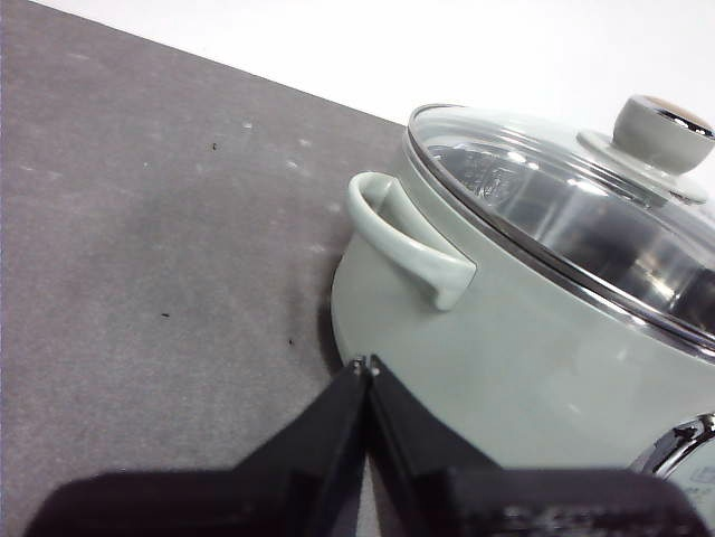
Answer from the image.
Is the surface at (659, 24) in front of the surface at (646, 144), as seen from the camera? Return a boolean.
false
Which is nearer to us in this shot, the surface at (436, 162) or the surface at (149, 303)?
the surface at (436, 162)
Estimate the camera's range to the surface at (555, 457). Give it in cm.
20.6cm
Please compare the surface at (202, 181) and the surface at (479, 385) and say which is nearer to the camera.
the surface at (479, 385)
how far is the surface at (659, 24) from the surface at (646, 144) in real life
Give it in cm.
67.2cm
